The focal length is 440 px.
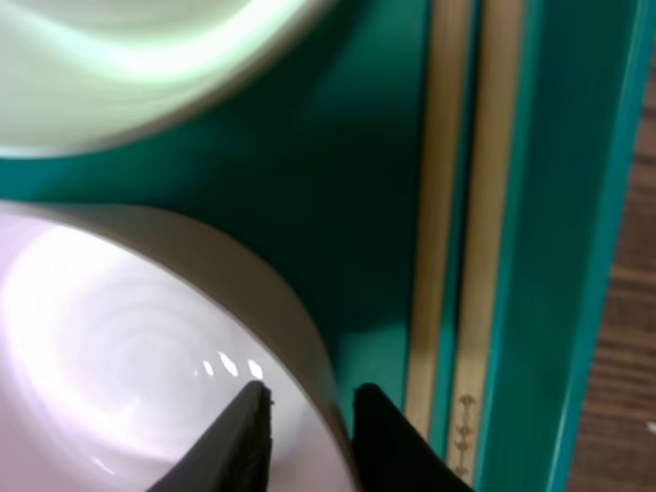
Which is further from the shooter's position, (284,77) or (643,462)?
(643,462)

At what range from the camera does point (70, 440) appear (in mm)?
122

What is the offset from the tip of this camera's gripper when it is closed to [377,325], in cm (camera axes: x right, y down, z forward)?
(1.7, -1.4, 2.0)

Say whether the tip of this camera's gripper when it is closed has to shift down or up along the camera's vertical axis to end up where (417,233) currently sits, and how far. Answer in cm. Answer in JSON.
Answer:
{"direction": "up", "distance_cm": 3.7}

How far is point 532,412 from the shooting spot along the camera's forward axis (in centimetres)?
11.4

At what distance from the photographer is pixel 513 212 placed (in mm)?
102

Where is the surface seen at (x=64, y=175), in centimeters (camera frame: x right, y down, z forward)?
(-6.8, -1.8, 11.1)

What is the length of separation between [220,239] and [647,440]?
121 mm

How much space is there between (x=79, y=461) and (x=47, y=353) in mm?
33

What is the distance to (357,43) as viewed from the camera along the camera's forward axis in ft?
0.314

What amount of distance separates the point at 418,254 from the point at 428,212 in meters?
0.011

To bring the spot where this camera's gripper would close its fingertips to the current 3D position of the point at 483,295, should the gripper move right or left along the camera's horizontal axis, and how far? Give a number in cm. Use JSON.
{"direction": "right", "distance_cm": 4.1}

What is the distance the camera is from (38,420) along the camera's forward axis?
11.9cm

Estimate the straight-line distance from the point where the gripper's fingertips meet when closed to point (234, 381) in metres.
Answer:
0.030

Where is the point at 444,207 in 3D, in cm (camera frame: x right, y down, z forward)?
(2.7, -0.9, 10.4)

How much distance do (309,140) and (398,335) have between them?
0.054 meters

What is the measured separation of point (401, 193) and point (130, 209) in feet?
0.217

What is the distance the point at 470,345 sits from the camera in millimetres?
113

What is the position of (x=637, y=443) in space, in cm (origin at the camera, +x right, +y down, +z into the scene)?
(8.1, 5.2, 11.8)

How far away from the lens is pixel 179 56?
10.0cm

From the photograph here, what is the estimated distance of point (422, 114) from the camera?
0.323 feet

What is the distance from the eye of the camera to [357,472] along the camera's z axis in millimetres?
80

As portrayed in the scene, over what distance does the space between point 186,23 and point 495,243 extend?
0.087m
